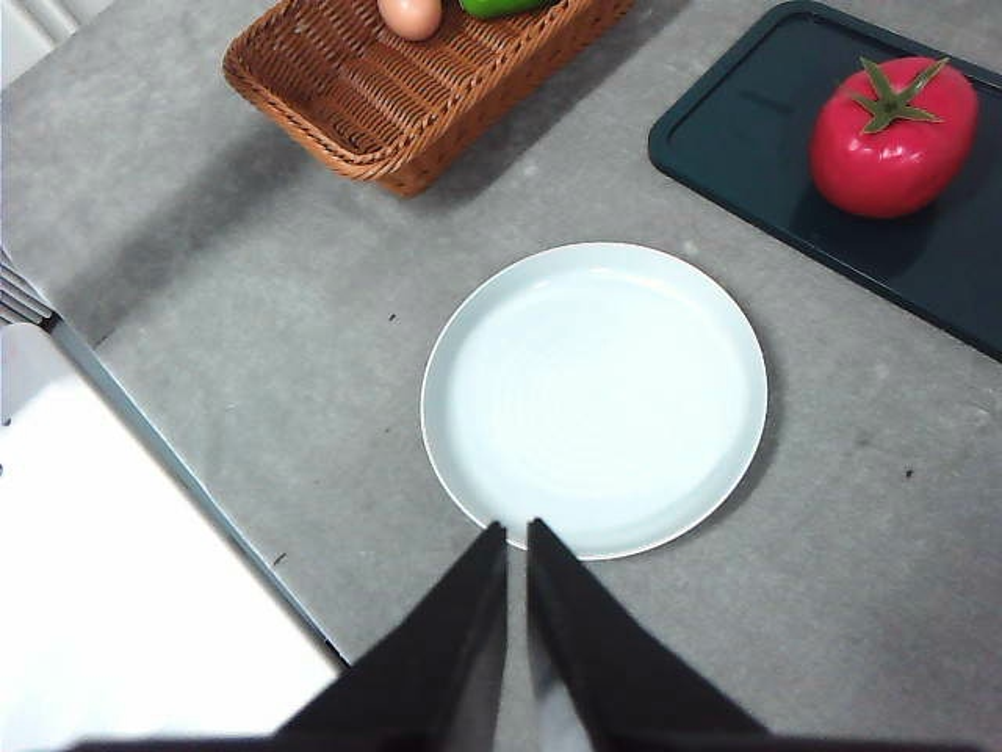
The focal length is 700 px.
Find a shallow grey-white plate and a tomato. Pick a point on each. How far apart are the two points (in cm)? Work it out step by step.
Shallow grey-white plate: at (472, 472), depth ≈ 38.4 cm
Tomato: at (891, 137), depth ≈ 35.1 cm
Gap across the image ≈ 27.1 cm
Depth gap = 38.4 - 35.1 = 3.3 cm
Total distance = √(gap across the image² + depth gap²) = √(27.1² + 3.3²) = 27.3 cm
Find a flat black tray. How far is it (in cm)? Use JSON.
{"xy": [752, 141], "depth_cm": 44.1}
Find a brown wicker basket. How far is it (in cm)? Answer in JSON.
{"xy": [378, 110], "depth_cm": 52.2}
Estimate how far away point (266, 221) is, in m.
0.509
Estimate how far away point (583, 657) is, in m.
0.078
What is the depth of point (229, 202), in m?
0.525
